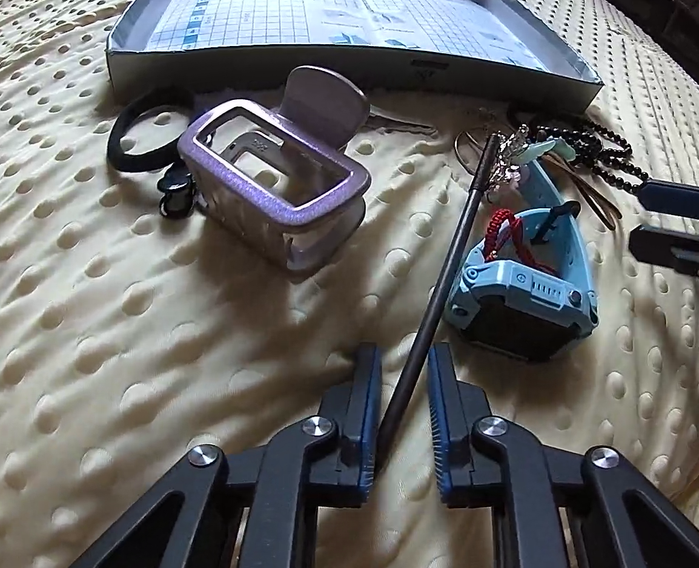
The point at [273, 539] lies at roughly 5 cm from the camera.
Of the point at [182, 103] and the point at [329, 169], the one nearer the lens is the point at [329, 169].
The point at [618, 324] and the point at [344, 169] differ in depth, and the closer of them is the point at [344, 169].
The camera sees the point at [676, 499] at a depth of 10 cm.
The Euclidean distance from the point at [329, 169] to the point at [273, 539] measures 10 cm.
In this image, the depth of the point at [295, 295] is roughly 11 cm.
